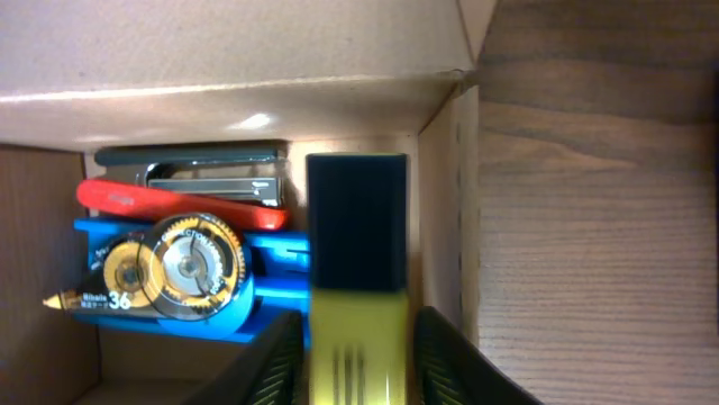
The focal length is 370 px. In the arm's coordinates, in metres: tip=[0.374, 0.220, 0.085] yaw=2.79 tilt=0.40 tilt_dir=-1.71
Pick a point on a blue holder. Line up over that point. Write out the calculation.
Blue holder: pixel (273, 291)
Spot straight below the gripper: (355, 335)
Error right in the picture: about -0.045 m
Error up in the picture: about -0.009 m (measured in the arm's xy plane; from this camera angle, the point appears above the landing spot)
Picture right, in the arm's axes = (cos(yaw), sin(yaw)) = (cos(2.79), sin(2.79)) = (-0.939, 0.344)
Picture up, in the arm's axes = (-sin(yaw), cos(yaw)) = (-0.344, -0.939)
Move = error right * picture right + error up * picture up = -0.045 * (-0.939, 0.344) + (-0.009) * (-0.344, -0.939) = (0.045, -0.007) m
New position = tip + move = (0.374, 0.220) + (0.045, -0.007) = (0.419, 0.213) m
Distance to move = sqrt(0.045^2 + (-0.007)^2) = 0.046 m
Lined up before moving (within 0.02 m)? 0.046 >= 0.02, so no
